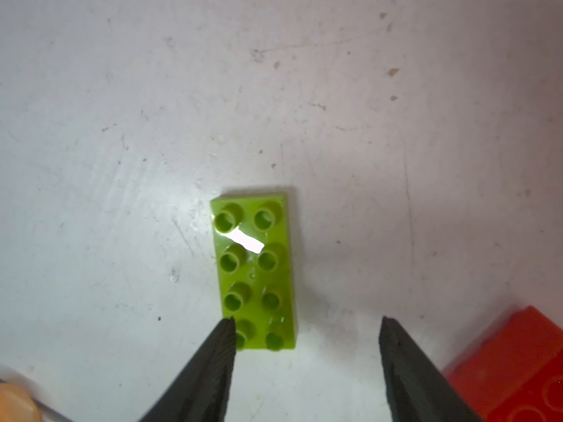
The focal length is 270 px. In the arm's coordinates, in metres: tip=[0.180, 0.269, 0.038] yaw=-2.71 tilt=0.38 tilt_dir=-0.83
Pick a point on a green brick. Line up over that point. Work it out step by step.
Green brick: pixel (255, 270)
Spot straight below the gripper: (308, 292)
Gap right in the picture ≈ -0.022 m
Gap up in the picture ≈ 0.012 m
Picture right, in the arm's axes = (cos(yaw), sin(yaw)) = (cos(-2.71), sin(-2.71)) = (-0.908, -0.418)
Picture up, in the arm's axes = (-sin(yaw), cos(yaw)) = (0.418, -0.908)
Move = gap right * picture right + gap up * picture up = -0.022 * (-0.908, -0.418) + 0.012 * (0.418, -0.908) = (0.025, -0.002) m
Goal = tip + move = (0.180, 0.269) + (0.025, -0.002) = (0.205, 0.267) m
Length of the move = sqrt(0.025^2 + (-0.002)^2) = 0.025 m
Lined up before moving (within 0.02 m)? 0.025 >= 0.02, so no
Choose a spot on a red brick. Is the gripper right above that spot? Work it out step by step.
Red brick: pixel (537, 370)
Spot straight below the gripper: (308, 292)
Gap right in the picture ≈ 0.081 m
Gap up in the picture ≈ -0.011 m
Picture right, in the arm's axes = (cos(yaw), sin(yaw)) = (cos(-2.71), sin(-2.71)) = (-0.908, -0.418)
Picture up, in the arm's axes = (-sin(yaw), cos(yaw)) = (0.418, -0.908)
Move = gap right * picture right + gap up * picture up = 0.081 * (-0.908, -0.418) + (-0.011) * (0.418, -0.908) = (-0.078, -0.024) m
Goal = tip + move = (0.180, 0.269) + (-0.078, -0.024) = (0.102, 0.245) m
Length of the move = sqrt((-0.078)^2 + (-0.024)^2) = 0.082 m
Lined up (within 0.02 m)? 0.082 >= 0.02, so no
